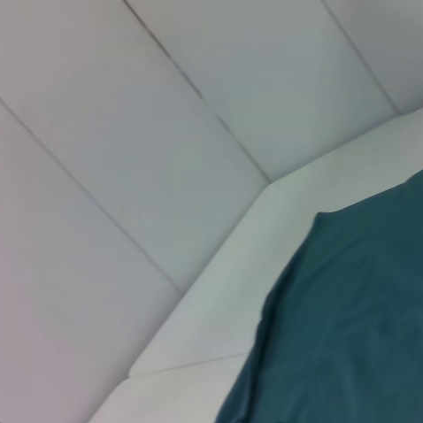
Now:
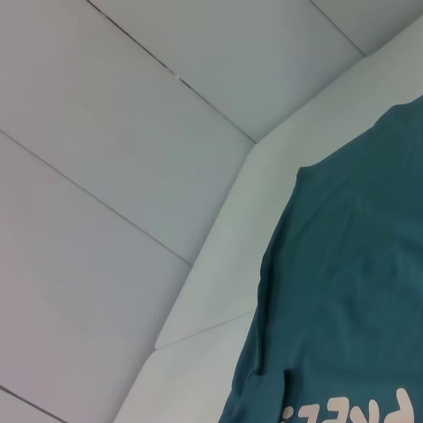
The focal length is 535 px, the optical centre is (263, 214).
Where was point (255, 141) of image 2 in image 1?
[271, 180]
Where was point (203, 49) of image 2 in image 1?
[239, 80]
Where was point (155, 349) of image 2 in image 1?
[128, 377]
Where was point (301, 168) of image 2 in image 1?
[319, 213]
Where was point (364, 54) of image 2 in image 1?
[399, 113]
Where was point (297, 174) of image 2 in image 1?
[314, 219]
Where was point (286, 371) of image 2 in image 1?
out of view
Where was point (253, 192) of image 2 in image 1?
[263, 230]
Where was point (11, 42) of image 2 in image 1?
[50, 34]
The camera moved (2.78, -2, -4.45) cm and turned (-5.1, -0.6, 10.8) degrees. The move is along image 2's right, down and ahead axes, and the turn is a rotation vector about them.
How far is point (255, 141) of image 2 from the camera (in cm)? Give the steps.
Same point in image 1: (271, 180)
Lens distortion: small
With the camera's turn undone = (271, 180) rotated by (5.1, 0.6, -10.8) degrees = (266, 131)
Disparity in x = 266 − 255 = 11 px
Pixels from centre = 266 − 263 = 3 px
Depth = (focal length × move right − pixels from centre × move ahead) ÷ disparity = (535 × 2.78 − 3 × (-4.45)) ÷ 11 = (1487.3 − (-13.35)) ÷ 11 = 1500.65 ÷ 11 = 136.4 cm
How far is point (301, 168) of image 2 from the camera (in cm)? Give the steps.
Same point in image 1: (319, 213)
Lens distortion: small
With the camera's turn undone = (319, 213) rotated by (5.1, 0.6, -10.8) degrees = (319, 154)
Disparity in x = 319 − 301 = 18 px
Pixels from centre = 319 − 263 = 56 px
Depth = (focal length × move right − pixels from centre × move ahead) ÷ disparity = (535 × 2.78 − 56 × (-4.45)) ÷ 18 = (1487.3 − (-249.2)) ÷ 18 = 1736.5 ÷ 18 = 96.5 cm
